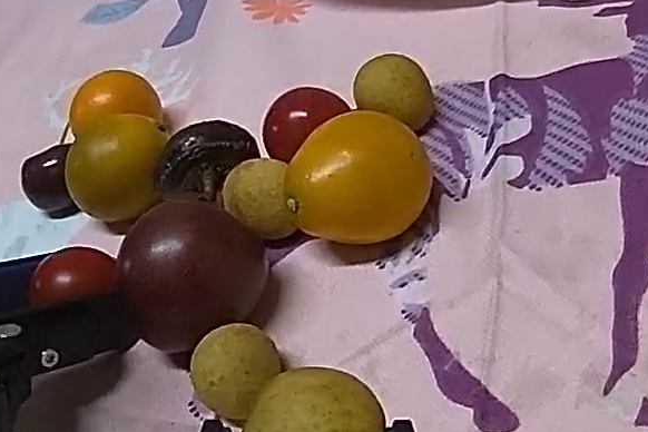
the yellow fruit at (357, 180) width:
0.039 meters
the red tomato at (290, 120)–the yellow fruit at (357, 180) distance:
0.043 meters
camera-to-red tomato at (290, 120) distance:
0.208 meters
